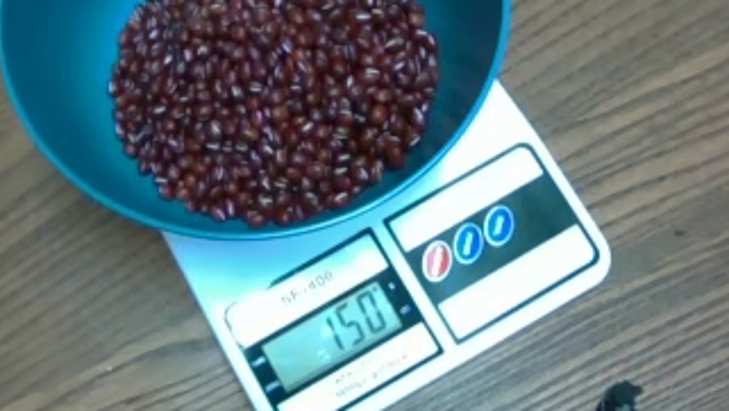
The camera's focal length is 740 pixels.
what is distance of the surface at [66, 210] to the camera 315 millimetres.
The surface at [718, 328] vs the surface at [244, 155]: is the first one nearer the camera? No.
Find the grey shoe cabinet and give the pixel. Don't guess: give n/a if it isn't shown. n/a
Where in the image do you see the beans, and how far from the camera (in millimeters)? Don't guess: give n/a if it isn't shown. [273, 73], 275 millimetres
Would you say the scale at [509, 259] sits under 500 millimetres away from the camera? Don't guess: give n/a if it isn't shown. Yes.
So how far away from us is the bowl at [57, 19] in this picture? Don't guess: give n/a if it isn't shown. 259 millimetres.
